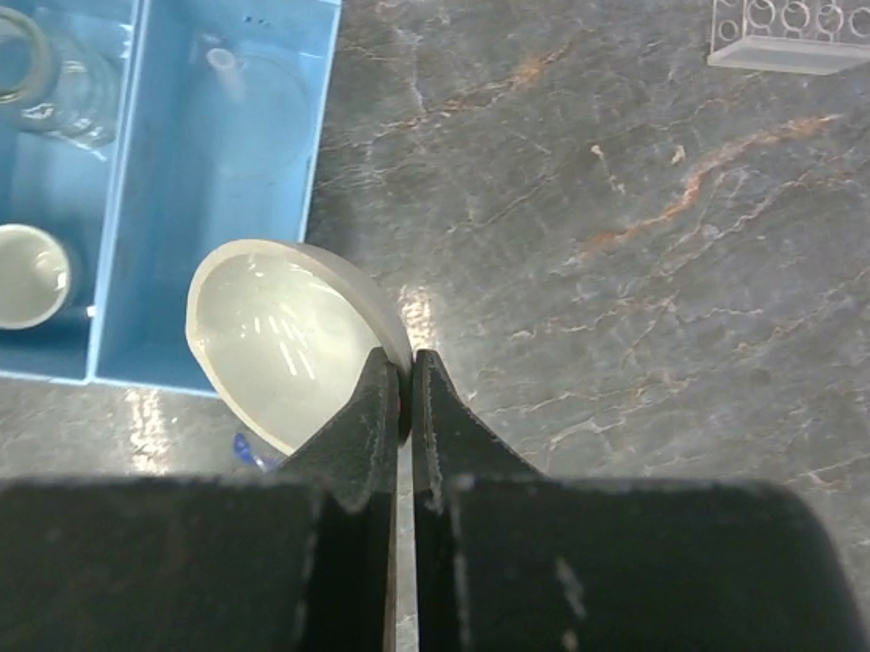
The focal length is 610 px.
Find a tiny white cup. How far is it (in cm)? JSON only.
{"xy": [14, 275], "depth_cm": 26.6}
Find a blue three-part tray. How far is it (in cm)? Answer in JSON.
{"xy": [197, 174], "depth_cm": 30.7}
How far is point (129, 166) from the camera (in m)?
0.238
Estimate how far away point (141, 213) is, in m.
0.266
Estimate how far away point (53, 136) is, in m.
0.295
